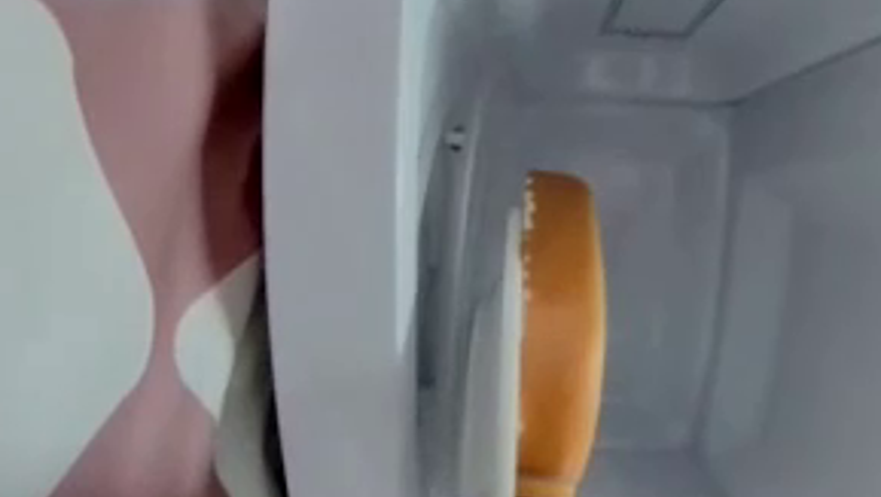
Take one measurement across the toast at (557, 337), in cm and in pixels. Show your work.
Physical size ≈ 2.1 cm
Edge pixels: (523, 337), (605, 339)
Apparent size = √((605 − 523)² + (339 − 337)²) = 82 px
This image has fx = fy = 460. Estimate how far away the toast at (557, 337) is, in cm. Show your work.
Distance = focal length × physical size ÷ apparent size = 460 × 2.1 ÷ 82 = 11.8 cm
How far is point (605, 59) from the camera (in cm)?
27.3
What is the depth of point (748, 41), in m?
0.216
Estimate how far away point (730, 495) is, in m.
0.288
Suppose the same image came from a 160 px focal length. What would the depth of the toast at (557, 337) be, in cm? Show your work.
Distance = focal length × physical size ÷ apparent size = 160 × 2.1 ÷ 82 = 4.1 cm
